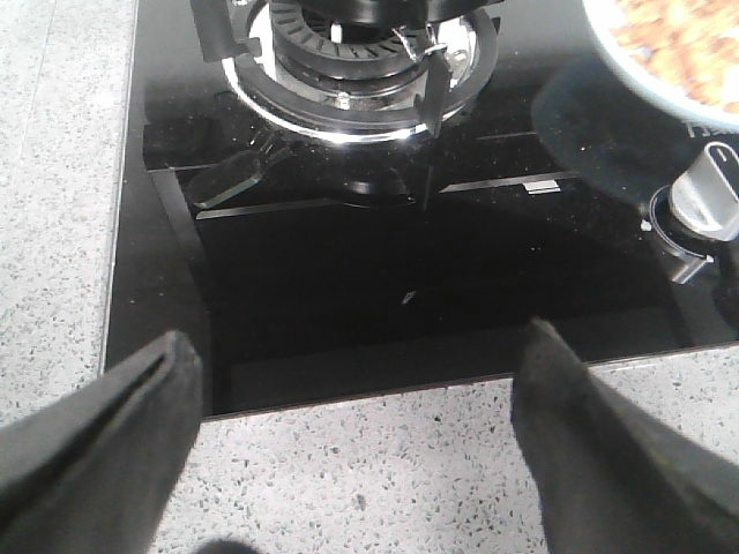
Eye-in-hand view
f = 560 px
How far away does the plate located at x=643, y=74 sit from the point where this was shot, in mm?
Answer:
around 321 millimetres
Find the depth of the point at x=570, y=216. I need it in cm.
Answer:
around 31.6 centimetres
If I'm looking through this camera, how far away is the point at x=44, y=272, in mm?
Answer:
around 290 millimetres
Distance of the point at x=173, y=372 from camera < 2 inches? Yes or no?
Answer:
no
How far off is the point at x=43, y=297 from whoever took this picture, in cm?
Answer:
around 28.3 centimetres
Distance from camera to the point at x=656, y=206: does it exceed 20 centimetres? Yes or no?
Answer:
yes
